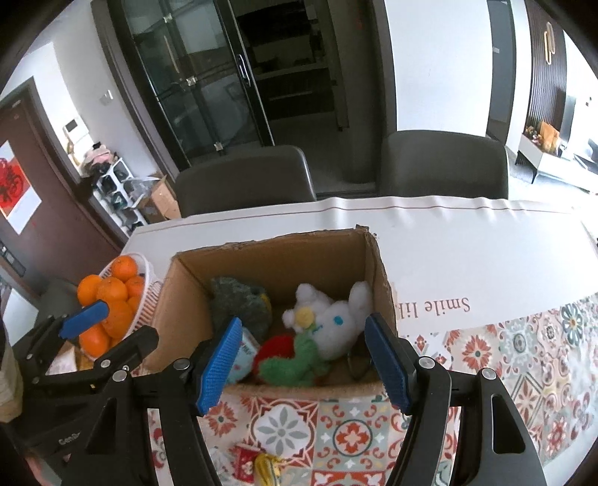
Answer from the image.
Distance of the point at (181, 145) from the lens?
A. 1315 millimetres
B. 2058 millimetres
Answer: A
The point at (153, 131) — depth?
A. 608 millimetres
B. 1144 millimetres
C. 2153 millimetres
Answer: B
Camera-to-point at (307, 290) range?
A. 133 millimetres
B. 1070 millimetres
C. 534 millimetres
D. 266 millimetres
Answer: D
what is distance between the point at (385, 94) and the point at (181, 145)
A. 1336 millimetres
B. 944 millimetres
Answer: A
